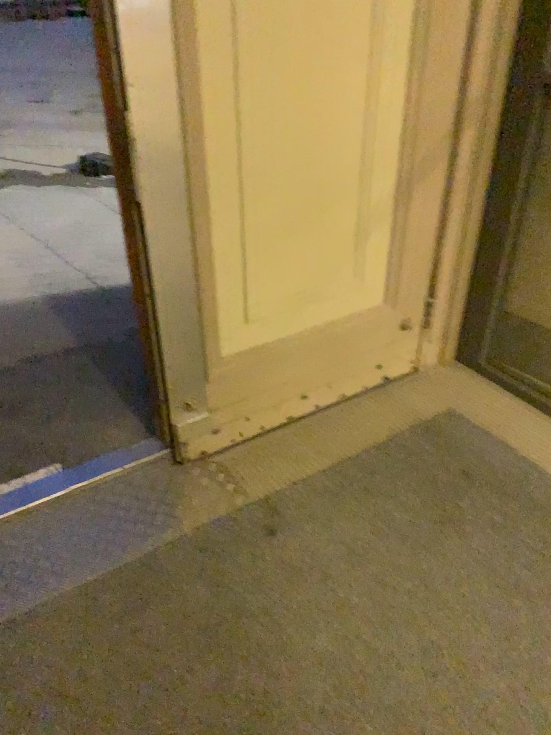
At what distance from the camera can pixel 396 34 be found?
5.85 feet

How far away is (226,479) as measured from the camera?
2029mm

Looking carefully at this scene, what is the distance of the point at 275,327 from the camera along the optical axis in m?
2.06

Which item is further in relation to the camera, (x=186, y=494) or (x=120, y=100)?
(x=186, y=494)

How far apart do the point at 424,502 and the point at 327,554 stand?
38cm

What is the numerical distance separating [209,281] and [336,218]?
0.49 meters

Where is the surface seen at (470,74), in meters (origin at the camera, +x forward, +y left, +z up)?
(2.02, -0.65, 0.95)

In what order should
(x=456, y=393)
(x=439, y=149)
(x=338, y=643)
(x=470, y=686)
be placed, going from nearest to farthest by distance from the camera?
(x=470, y=686)
(x=338, y=643)
(x=439, y=149)
(x=456, y=393)

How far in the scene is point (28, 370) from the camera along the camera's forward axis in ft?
8.40

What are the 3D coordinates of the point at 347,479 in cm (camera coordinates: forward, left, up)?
(204, -24, -40)

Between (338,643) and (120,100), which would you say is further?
(338,643)

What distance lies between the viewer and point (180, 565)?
1737 mm

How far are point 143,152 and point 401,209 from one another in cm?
98

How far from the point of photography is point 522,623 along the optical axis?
1.58 m

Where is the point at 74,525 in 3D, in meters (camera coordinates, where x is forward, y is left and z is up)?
(1.84, 0.60, -0.50)

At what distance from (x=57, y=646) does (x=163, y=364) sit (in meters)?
0.82

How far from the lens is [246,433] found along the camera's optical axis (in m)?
2.19

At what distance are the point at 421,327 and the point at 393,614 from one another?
1240mm

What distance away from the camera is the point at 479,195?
2.23 meters

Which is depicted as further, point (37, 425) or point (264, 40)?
point (37, 425)

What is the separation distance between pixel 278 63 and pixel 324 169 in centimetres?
35

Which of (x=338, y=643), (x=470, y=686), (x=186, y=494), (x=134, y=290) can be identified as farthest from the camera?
(x=186, y=494)

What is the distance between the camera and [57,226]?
4.16 m
